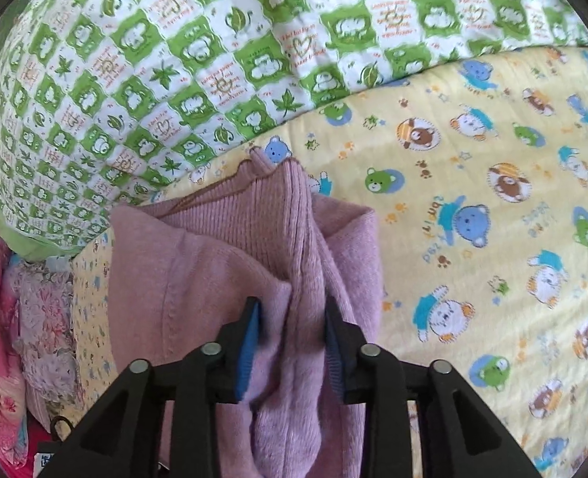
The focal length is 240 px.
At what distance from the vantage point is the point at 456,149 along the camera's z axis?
0.134 meters

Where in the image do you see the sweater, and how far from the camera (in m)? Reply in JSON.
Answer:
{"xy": [251, 257], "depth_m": 0.143}

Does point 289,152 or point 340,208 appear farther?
point 289,152

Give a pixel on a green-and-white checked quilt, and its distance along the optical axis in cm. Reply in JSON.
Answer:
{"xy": [172, 58], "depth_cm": 14.6}

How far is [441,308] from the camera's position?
0.389ft

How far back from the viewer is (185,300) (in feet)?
0.483

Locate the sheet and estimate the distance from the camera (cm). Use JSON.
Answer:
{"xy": [491, 218], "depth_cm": 11.3}

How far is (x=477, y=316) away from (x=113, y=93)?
0.337 metres

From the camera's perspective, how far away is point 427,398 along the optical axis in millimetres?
59

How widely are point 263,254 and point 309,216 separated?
3.4cm

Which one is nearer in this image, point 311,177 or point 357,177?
point 357,177

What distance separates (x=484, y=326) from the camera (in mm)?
103

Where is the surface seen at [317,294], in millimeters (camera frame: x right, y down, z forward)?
(11, 26, 111)

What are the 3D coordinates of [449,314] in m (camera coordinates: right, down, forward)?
(0.090, 0.043, 0.115)

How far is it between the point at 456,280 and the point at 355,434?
0.101m

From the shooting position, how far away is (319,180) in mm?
184

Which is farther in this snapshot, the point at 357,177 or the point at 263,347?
the point at 357,177

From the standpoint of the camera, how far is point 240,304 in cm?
12.8

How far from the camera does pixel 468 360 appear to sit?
0.341 ft

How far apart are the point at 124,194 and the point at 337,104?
311 millimetres
